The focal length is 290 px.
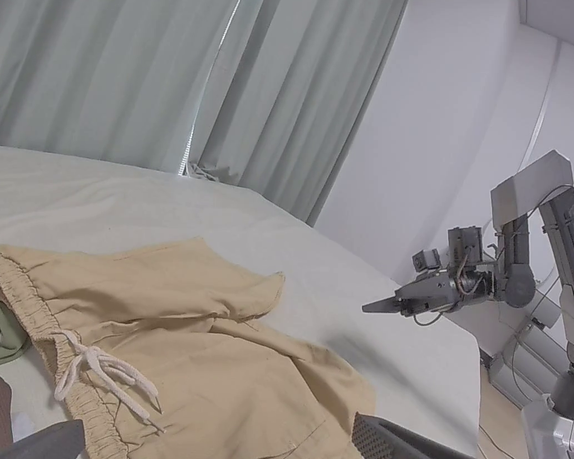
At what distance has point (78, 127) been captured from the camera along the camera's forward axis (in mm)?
932

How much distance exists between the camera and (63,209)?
18.83 inches

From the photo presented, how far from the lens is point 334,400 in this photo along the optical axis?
13.44 inches

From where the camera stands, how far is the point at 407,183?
7.446ft

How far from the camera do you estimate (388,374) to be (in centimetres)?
49.2

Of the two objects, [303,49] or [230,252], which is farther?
[303,49]

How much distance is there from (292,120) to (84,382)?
5.963 feet

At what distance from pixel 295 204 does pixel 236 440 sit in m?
2.028

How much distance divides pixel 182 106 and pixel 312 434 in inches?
53.27

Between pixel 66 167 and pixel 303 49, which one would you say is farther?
pixel 303 49

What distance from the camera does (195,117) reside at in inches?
52.13

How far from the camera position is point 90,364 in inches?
7.23

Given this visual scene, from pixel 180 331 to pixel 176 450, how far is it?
153 millimetres

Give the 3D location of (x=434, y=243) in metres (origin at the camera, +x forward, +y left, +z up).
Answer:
(2.267, -1.178, -0.078)

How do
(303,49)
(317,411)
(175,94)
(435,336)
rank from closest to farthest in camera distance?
(317,411) → (435,336) → (175,94) → (303,49)

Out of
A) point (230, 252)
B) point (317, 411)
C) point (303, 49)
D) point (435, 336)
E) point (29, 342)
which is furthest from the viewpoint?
point (303, 49)

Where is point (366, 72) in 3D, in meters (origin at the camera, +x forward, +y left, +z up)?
(2.079, -0.617, 1.155)

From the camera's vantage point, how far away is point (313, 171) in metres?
2.219

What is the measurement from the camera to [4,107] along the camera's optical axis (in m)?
0.680

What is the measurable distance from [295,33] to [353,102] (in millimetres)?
799

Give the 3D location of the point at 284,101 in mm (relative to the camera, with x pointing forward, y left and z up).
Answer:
(1690, -9, 758)

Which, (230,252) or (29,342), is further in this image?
(230,252)

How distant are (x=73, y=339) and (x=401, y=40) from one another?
2.774 meters
